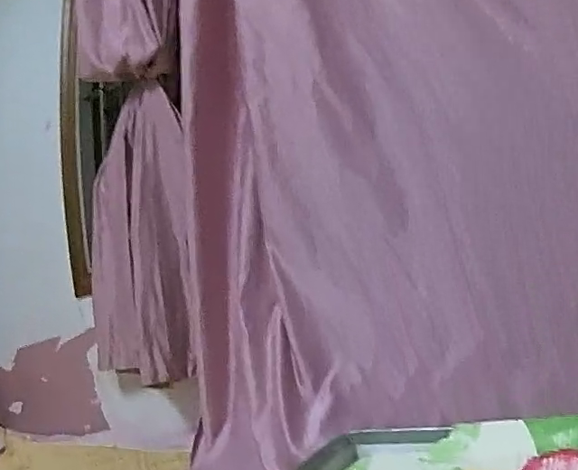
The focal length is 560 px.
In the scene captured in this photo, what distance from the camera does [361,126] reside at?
1144mm

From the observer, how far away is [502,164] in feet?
3.350

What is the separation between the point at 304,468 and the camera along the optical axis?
1.362 ft

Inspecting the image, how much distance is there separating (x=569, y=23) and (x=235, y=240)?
83.9 cm

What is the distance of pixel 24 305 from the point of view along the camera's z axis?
6.792ft

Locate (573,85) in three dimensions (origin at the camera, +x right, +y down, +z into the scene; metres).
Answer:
(0.530, -0.320, 0.965)

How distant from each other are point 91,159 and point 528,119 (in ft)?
4.791

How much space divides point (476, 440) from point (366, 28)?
0.988 meters

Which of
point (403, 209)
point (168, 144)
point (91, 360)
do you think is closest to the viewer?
point (403, 209)

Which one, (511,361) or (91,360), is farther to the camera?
(91,360)

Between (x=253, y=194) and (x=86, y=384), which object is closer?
(x=253, y=194)

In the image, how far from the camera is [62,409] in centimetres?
197.2

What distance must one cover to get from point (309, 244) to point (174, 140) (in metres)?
0.689

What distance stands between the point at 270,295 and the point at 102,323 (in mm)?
822

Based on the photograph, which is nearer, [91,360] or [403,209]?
[403,209]

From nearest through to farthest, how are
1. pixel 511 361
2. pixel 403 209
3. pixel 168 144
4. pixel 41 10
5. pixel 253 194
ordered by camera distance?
1. pixel 511 361
2. pixel 403 209
3. pixel 253 194
4. pixel 168 144
5. pixel 41 10

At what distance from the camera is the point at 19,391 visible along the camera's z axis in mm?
2137

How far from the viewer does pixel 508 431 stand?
1.319ft

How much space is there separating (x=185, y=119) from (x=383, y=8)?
49.9 cm

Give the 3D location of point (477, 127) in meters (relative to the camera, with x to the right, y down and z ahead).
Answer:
(0.360, -0.223, 1.050)

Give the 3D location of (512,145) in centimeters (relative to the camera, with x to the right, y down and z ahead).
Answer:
(42.2, -18.7, 101.6)

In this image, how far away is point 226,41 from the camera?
1293mm

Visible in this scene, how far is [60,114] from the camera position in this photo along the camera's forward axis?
192.4 centimetres
